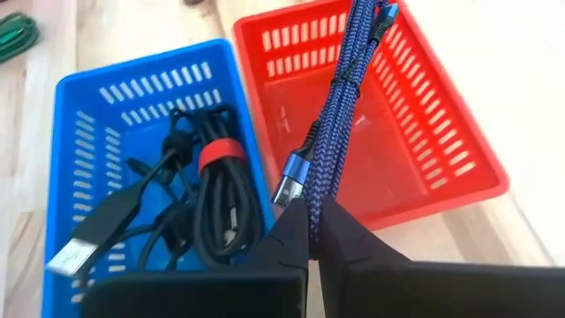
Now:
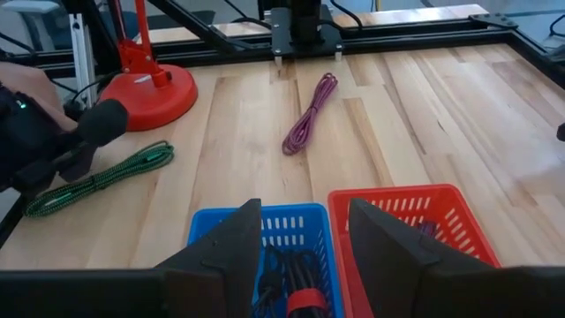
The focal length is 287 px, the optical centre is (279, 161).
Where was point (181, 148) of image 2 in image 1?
[50, 22]
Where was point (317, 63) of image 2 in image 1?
out of view
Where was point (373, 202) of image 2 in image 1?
[293, 29]
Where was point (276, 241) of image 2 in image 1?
[186, 104]
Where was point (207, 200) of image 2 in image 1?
hidden
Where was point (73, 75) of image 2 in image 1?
out of view
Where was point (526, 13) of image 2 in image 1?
out of view
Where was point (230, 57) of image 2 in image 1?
out of view
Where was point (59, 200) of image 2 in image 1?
out of view
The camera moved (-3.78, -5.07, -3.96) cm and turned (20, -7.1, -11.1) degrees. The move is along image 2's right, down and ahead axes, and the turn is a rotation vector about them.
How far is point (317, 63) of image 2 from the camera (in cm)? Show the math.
In image 1: out of view, so can't triangulate
Depth: about 50.9 cm
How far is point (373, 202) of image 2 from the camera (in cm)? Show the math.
In image 1: (293, 29)
Lens distortion: small
Without the rotation = (293, 29) rotated by (-20, 7.1, 11.1) degrees = (341, 144)
Shift in y = 144 - 202 = -58 px
Pixels from centre = 144 - 161 = -17 px
Depth = (focal length * move down - pixels from centre * move ahead) / shift = (287 * (-5.07) - (-17) * (-3.96)) / (-58) = (-1455.09 - 67.32) / (-58) = -1522.41 / (-58) = 26.2 cm
